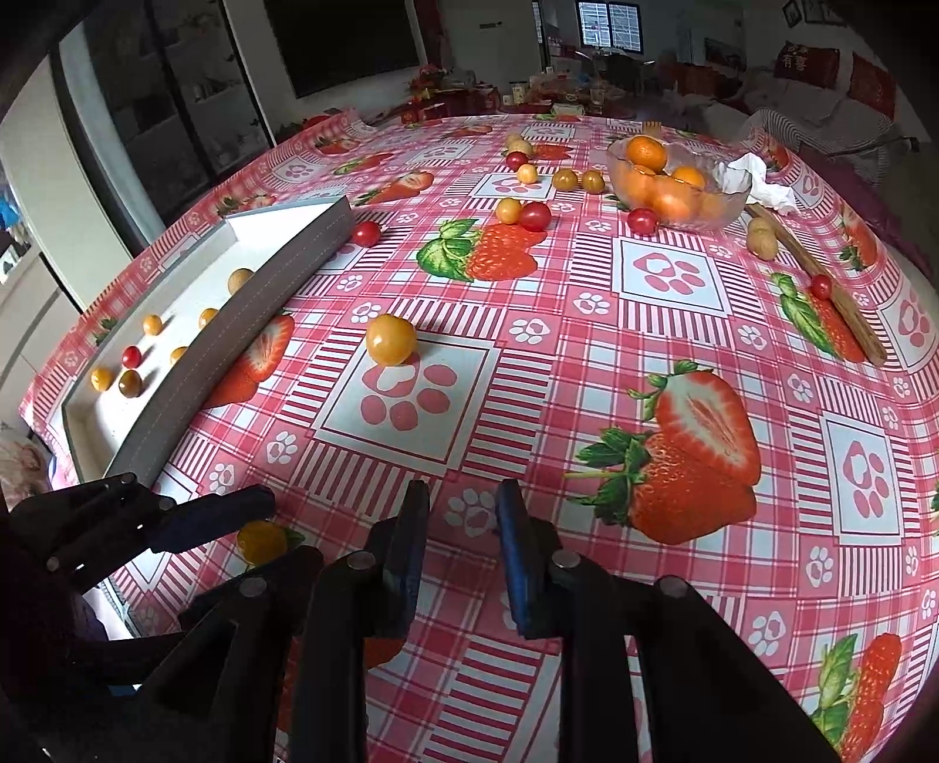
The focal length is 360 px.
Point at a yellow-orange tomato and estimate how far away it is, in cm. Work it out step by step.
Position in the image: (389, 335)
Edges: (365, 339), (416, 339)
Size in pixels = 416 - 365 = 51 px
Physical size ≈ 2.4 cm
Distance = focal length × physical size / size in pixels = 360 × 2.4 / 51 = 16.9 cm
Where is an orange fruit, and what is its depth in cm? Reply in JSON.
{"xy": [644, 149], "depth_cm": 21.4}
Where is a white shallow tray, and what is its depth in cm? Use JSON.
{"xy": [294, 247], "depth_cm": 21.7}
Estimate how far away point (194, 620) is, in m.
0.052
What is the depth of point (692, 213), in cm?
18.7
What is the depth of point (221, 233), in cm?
31.7
